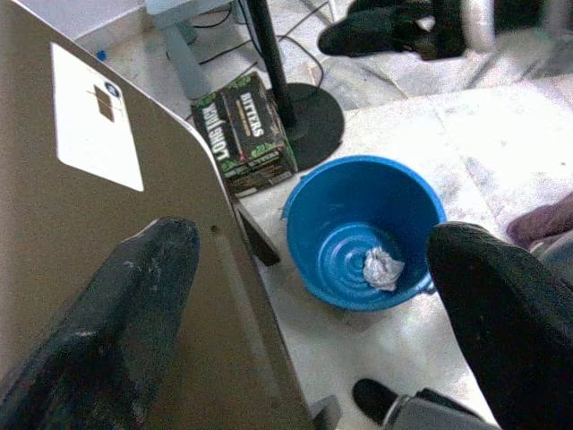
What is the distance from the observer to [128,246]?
73mm

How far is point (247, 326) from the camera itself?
245mm

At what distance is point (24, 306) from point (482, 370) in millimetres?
145

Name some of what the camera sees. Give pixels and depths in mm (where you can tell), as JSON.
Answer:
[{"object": "round blue bucket", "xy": [345, 202]}, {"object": "crumpled white paper wad", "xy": [384, 267], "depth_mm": 788}]

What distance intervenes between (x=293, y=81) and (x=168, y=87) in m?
0.382

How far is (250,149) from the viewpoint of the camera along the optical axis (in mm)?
809

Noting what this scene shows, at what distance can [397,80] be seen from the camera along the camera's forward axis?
991 millimetres

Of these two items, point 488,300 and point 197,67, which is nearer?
point 488,300

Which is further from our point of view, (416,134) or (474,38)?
(416,134)

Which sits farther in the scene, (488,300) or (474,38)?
(474,38)

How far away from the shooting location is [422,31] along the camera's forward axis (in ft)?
0.823

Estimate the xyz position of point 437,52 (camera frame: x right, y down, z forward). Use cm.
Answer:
(10.5, -11.4, 25.3)

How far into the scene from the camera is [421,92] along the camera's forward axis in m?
0.964

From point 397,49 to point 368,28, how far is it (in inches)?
1.07

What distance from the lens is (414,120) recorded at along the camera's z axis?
0.935 metres

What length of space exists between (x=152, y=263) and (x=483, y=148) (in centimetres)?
96.3

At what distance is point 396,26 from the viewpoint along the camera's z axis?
0.257 metres

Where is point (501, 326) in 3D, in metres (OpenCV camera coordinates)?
(0.041, 0.021, 0.069)
